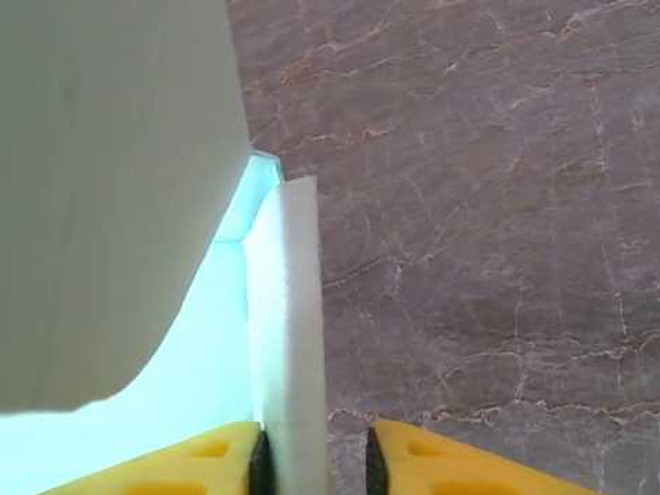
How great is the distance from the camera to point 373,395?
0.671 feet

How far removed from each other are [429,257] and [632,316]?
73mm

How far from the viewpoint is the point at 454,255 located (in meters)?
0.209

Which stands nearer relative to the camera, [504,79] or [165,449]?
[165,449]

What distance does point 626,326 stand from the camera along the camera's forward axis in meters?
0.171

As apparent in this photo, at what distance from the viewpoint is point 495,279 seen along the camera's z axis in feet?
0.648

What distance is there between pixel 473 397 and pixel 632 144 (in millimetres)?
104

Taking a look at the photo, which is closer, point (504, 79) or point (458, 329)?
point (458, 329)

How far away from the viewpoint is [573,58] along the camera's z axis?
21.5 centimetres

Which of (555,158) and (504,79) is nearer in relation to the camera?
(555,158)

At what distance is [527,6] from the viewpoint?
235 millimetres

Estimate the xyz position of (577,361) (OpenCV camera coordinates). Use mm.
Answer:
(79, 36, 175)

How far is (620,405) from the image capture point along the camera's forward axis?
16.4 centimetres

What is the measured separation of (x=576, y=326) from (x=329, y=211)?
0.376ft

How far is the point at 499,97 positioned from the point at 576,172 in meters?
0.048

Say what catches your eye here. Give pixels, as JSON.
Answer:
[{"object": "box", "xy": [286, 327]}]

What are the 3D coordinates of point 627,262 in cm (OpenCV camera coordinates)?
(9.7, 0.5, 17.8)

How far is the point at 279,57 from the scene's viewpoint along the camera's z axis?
1.009 ft
